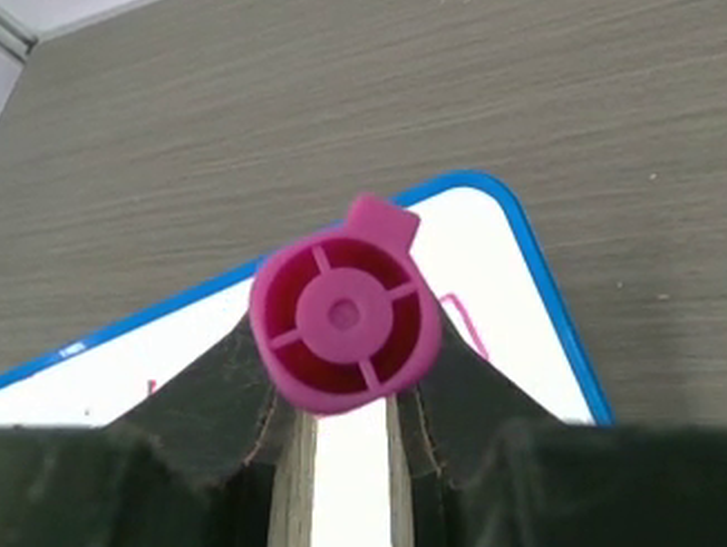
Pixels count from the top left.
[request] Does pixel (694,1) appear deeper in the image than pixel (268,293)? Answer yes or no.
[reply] yes
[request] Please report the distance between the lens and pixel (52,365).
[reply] Somewhere near 35.1 centimeters.
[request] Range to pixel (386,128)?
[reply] I'd estimate 53.1 centimeters.
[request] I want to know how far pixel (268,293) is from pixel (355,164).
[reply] The distance is about 45.2 centimeters.
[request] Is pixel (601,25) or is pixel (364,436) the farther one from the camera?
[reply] Pixel (601,25) is further away.
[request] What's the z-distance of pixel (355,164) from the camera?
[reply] The camera is 53.2 centimeters from pixel (355,164).
